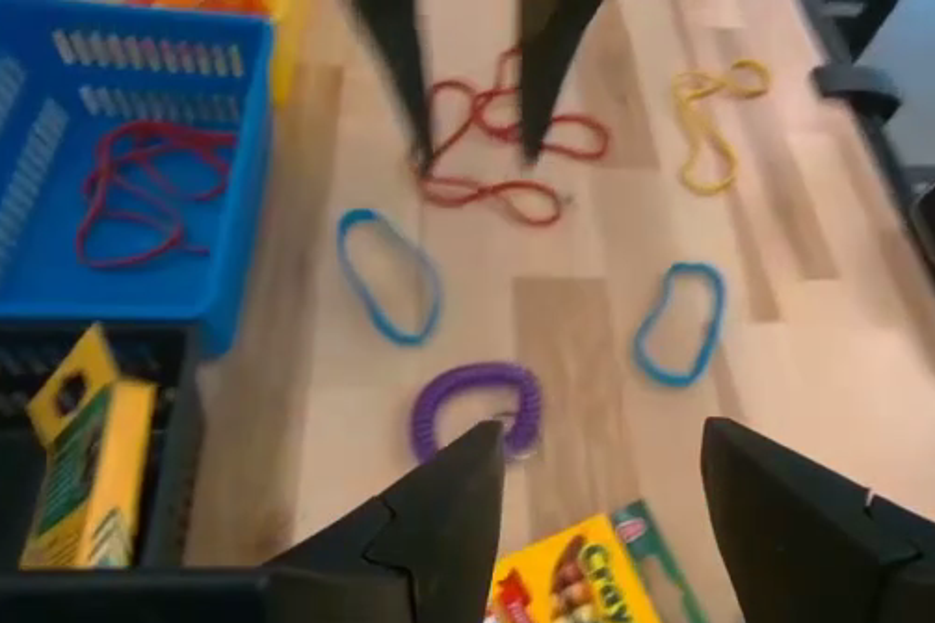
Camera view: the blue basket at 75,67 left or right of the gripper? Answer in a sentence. Relative to the end effector, the blue basket at 75,67 falls on the left.
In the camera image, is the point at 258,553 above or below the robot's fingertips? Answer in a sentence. In the camera image, the point at 258,553 is below the robot's fingertips.
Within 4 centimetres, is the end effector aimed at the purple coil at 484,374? no
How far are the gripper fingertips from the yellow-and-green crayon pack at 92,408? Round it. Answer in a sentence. The Euclidean distance from the gripper fingertips to the yellow-and-green crayon pack at 92,408 is 0.17 metres.
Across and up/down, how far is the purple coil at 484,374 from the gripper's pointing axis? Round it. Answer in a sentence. To center the purple coil at 484,374 on the tool axis, the gripper moves 0.04 metres left and 0.05 metres down.
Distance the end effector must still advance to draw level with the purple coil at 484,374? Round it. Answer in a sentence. To be level with the purple coil at 484,374, the gripper must still advance 0.14 metres.
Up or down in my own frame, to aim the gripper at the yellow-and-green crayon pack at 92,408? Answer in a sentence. In the tool frame, the vertical direction toward the yellow-and-green crayon pack at 92,408 is down.
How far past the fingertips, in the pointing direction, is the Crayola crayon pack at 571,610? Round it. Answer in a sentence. The forward offset of the Crayola crayon pack at 571,610 from the gripper's fingertips along the gripper's pointing direction is 0.07 metres.
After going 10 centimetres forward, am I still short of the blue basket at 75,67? yes
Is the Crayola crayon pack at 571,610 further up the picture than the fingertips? No.
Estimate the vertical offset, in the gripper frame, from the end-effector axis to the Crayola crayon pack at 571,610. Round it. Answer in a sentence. For the arm to point straight at the Crayola crayon pack at 571,610, its up/down shift in the gripper's frame is 0.11 metres down.
